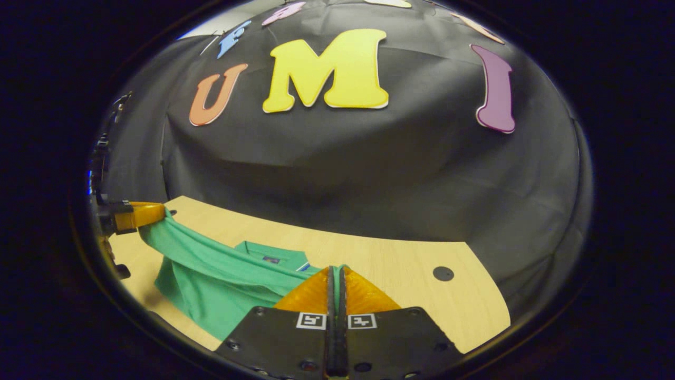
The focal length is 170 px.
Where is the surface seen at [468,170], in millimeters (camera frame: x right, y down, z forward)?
(309, -66, 312)

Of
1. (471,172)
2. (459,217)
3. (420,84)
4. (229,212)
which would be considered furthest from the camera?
(229,212)

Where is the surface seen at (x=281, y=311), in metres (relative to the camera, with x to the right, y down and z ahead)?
(-0.029, 0.066, 0.062)

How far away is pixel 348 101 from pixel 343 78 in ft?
0.247

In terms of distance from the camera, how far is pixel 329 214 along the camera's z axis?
46.6 cm

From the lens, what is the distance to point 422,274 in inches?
11.48

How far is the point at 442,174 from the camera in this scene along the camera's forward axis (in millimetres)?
341

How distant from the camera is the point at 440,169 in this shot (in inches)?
13.28

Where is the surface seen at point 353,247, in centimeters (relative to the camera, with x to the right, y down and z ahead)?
(3.5, 14.7, 39.1)

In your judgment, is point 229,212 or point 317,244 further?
point 229,212

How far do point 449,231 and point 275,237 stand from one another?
47.7 cm

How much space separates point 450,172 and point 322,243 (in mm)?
367

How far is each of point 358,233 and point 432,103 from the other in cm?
42.4

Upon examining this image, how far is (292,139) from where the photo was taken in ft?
1.305

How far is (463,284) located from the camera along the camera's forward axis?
23.8 centimetres

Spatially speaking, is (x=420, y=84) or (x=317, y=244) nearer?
(x=420, y=84)

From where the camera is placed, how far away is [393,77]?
10.85 inches

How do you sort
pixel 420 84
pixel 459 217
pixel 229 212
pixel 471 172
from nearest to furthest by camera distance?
1. pixel 420 84
2. pixel 471 172
3. pixel 459 217
4. pixel 229 212

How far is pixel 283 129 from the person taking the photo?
393mm

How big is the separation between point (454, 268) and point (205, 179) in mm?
894

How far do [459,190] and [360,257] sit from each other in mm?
302

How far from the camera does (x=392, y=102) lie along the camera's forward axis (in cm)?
30.2

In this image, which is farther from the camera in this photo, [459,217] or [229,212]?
[229,212]
